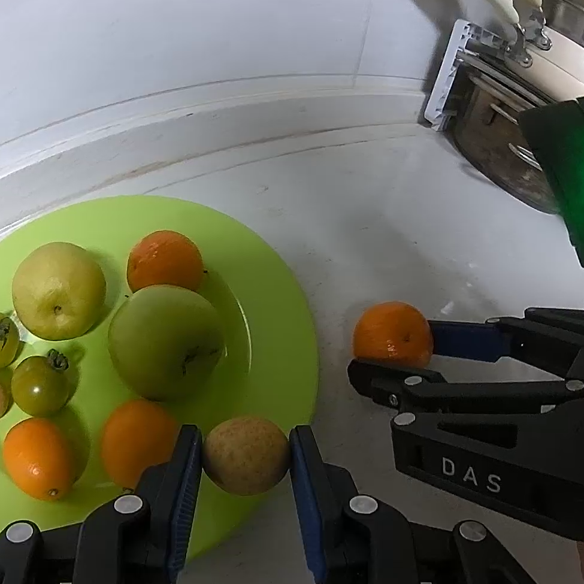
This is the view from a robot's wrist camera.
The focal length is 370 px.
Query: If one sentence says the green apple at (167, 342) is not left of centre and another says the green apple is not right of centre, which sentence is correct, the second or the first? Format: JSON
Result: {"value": "the second"}
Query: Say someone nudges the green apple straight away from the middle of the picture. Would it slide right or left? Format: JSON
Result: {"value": "left"}
